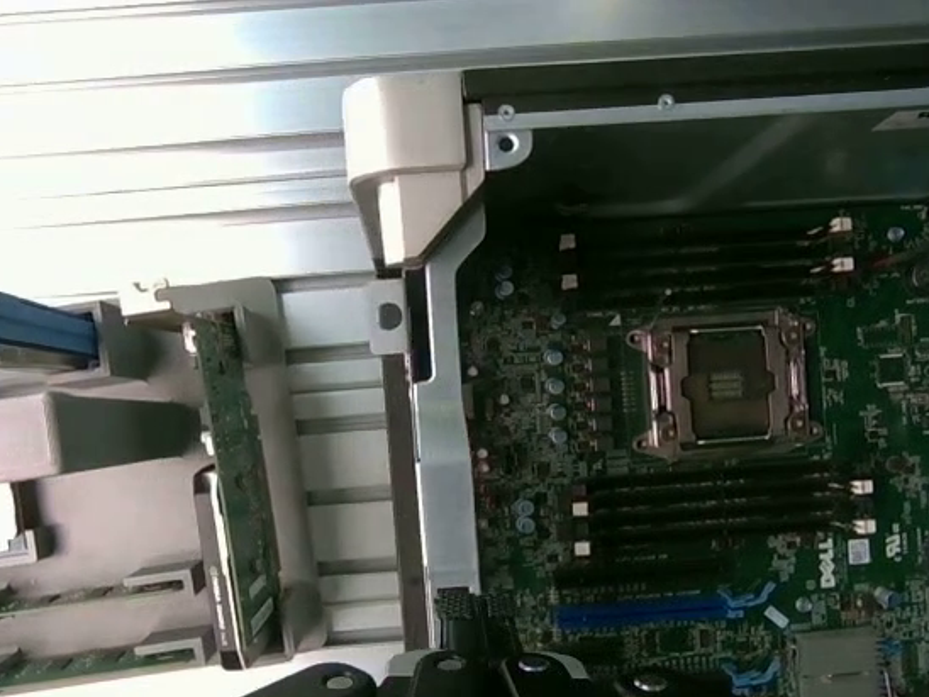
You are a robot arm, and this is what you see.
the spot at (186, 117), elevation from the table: 0 centimetres
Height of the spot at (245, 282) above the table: 0 centimetres
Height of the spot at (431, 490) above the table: 17 centimetres
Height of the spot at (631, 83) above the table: 17 centimetres
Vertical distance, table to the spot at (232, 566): 8 centimetres
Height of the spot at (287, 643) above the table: 4 centimetres
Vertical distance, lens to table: 37 centimetres
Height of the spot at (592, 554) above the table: 2 centimetres
